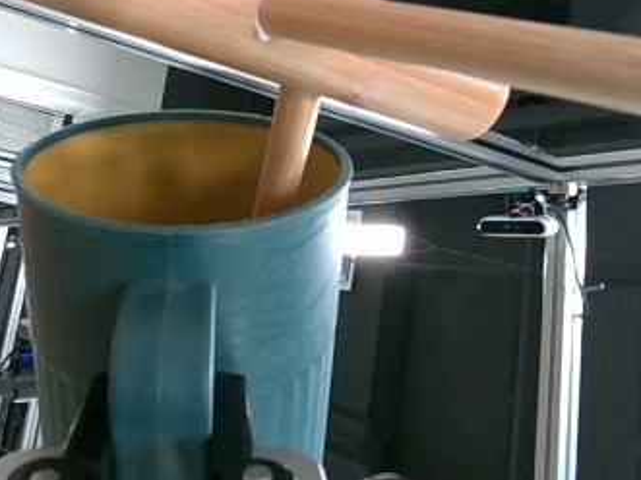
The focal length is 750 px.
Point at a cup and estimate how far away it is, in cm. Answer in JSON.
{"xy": [163, 289], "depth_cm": 13.5}
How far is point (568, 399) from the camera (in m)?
1.033
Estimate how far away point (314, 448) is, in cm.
16.6
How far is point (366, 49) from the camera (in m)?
0.133
